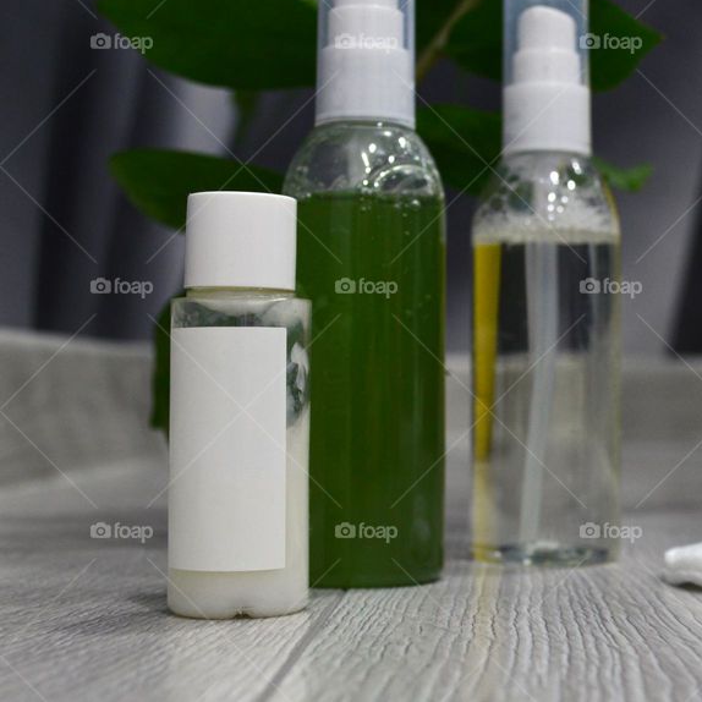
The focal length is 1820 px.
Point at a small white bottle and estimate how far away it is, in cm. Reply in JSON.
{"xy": [237, 412], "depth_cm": 35.5}
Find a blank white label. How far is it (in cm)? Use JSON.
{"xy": [226, 450], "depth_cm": 35.3}
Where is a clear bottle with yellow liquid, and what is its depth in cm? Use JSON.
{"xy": [546, 303], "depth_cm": 43.6}
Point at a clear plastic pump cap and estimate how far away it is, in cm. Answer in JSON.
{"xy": [366, 27], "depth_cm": 39.9}
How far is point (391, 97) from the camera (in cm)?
40.1
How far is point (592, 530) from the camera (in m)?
0.434
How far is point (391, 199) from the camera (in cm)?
39.6
